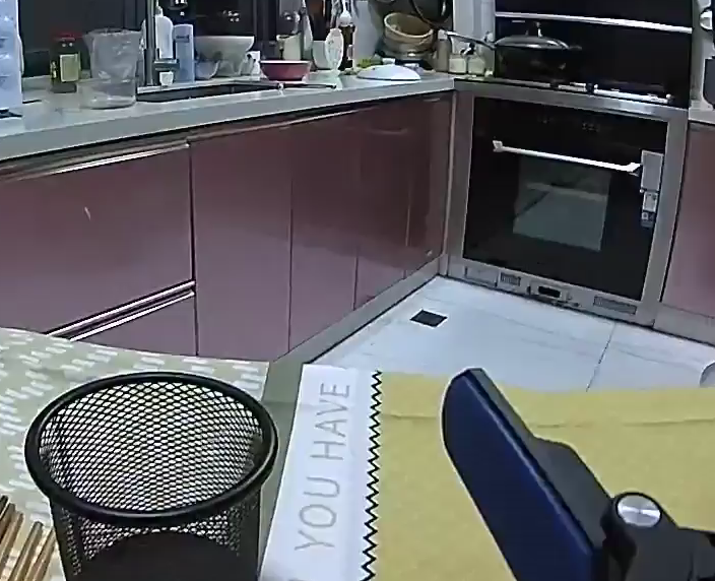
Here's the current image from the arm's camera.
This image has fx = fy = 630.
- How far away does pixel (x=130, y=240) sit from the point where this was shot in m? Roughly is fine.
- From where the picture was taken, pixel (x=130, y=240) is about 1.1 m away.
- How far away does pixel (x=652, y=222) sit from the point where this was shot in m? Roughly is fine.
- From where the picture was taken, pixel (x=652, y=222) is about 2.0 m away.
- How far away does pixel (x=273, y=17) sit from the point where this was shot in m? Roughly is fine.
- From where the picture was taken, pixel (x=273, y=17) is about 2.3 m away.
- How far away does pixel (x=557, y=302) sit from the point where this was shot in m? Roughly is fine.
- From where the picture was taken, pixel (x=557, y=302) is about 2.4 m away.
